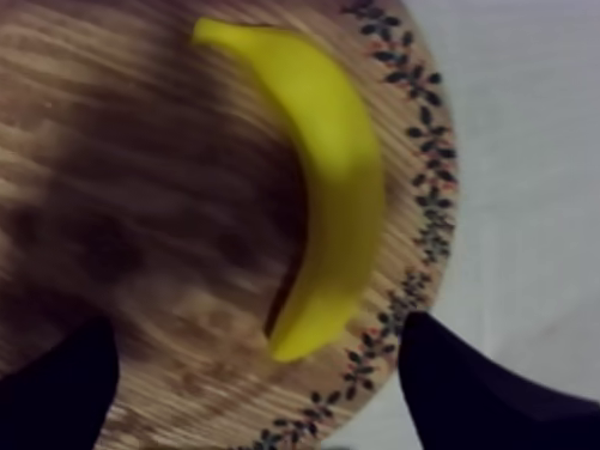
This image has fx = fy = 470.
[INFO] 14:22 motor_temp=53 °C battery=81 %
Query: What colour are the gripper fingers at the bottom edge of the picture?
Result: Black
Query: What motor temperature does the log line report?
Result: The log line reports a motor temperature of 53 °C.
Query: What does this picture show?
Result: A yellow banana lies on a round wooden board with a leafy patterned border, with dark gripper fingers at the lower corners.
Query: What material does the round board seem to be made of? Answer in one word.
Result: Wood
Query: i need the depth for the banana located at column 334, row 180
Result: It's about 17.4 cm away.
